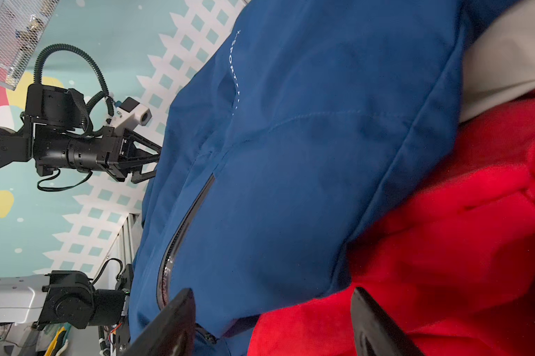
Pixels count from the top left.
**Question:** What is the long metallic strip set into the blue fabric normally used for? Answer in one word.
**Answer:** Fastening

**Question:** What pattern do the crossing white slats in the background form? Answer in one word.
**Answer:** Lattice

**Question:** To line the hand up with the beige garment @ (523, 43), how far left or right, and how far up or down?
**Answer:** Right: 11.3 centimeters; up: 9.0 centimeters.

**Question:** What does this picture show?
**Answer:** Robot arms are working around a pile of fabric items, with a blue one that has a zipper lying next to red and beige ones.

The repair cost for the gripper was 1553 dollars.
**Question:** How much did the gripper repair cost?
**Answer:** The gripper repair cost 1553 dollars.

